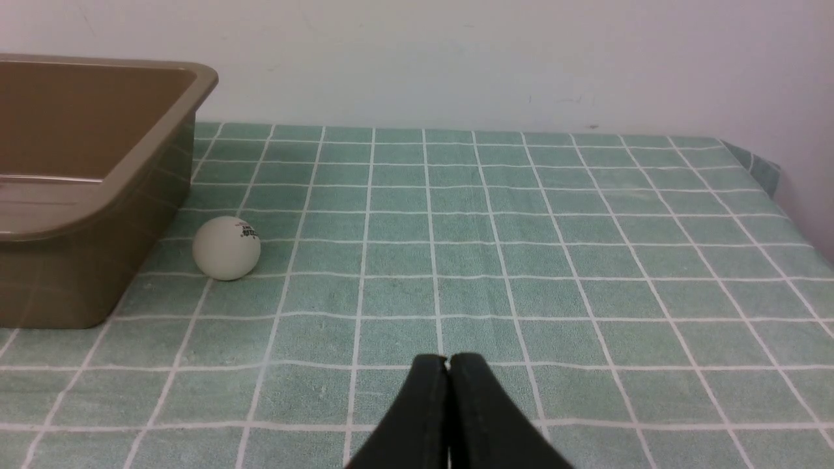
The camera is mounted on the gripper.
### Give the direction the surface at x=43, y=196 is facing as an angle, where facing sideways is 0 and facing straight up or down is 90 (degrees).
87 degrees

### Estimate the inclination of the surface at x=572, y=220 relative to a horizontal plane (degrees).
0 degrees

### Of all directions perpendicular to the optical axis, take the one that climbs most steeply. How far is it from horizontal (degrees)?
56 degrees

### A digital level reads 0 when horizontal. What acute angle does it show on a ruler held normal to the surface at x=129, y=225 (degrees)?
17 degrees

